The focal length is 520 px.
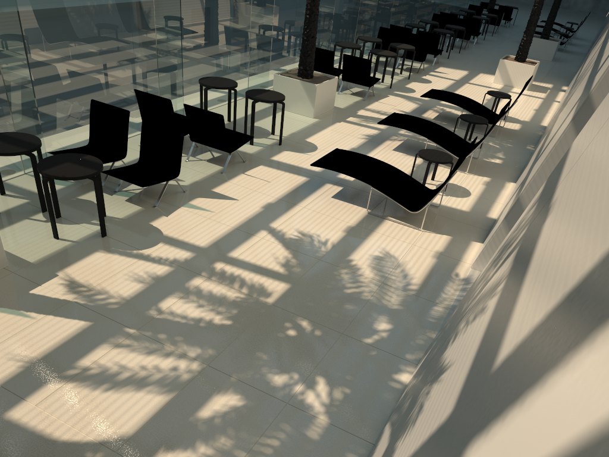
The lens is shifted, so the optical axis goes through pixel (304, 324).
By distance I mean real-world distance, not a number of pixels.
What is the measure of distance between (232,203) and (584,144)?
5072 mm

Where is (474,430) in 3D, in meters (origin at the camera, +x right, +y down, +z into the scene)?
(0.45, 0.28, 1.37)

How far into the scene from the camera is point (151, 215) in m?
6.68

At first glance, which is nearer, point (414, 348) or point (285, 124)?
point (414, 348)

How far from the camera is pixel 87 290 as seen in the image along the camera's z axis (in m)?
5.29

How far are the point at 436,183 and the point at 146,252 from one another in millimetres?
5050

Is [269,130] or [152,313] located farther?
[269,130]

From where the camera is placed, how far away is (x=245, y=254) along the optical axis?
6.19 metres

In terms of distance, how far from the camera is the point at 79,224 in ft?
20.7

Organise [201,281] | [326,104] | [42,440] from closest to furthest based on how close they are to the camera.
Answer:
[42,440], [201,281], [326,104]

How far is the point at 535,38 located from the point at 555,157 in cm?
1744

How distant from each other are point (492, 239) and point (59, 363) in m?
4.89

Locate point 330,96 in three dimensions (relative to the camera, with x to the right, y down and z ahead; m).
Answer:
(0.56, -4.85, 10.99)

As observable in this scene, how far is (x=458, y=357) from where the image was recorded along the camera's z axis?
8.27ft

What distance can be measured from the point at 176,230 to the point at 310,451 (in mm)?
3628

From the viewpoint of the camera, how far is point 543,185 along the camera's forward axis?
374 cm

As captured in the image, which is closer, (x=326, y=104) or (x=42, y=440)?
(x=42, y=440)

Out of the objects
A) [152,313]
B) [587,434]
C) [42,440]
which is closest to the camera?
[587,434]

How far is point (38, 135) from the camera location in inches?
262

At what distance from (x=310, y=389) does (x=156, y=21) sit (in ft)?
22.8

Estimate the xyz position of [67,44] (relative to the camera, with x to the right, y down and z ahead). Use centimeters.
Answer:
(-321, -379, 702)

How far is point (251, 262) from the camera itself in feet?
19.9

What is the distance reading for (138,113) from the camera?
28.4ft
